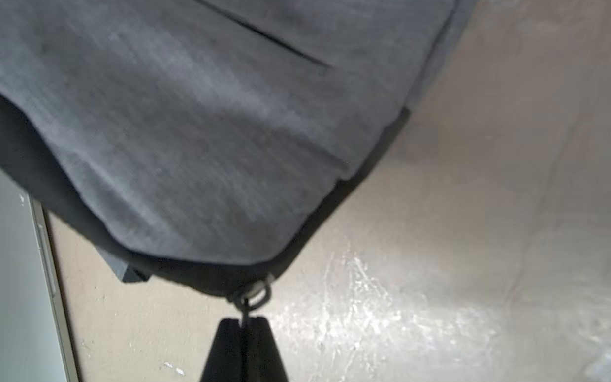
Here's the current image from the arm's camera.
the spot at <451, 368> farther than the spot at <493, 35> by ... 2.6 centimeters
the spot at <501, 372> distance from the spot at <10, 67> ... 19.6 centimeters
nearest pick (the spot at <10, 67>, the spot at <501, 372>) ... the spot at <10, 67>
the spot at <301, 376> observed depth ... 18.7 centimeters
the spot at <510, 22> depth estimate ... 13.4 centimeters
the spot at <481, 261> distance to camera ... 15.2 centimeters
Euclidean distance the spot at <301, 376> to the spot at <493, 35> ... 17.1 centimeters
